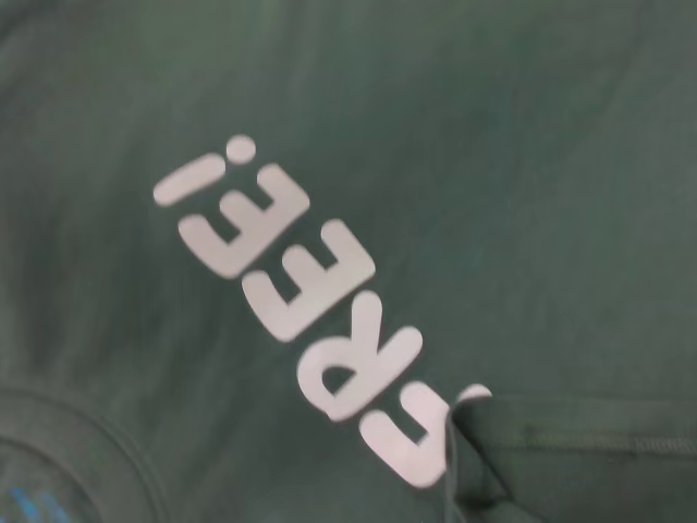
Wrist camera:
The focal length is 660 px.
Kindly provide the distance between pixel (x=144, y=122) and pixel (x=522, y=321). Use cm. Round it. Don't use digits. Twenty centimetres
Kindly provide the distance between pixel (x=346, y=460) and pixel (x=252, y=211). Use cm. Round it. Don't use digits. Twelve centimetres
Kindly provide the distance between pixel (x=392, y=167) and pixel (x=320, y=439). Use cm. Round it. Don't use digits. Twelve centimetres
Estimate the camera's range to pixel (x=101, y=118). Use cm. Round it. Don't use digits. Thirty-two centimetres
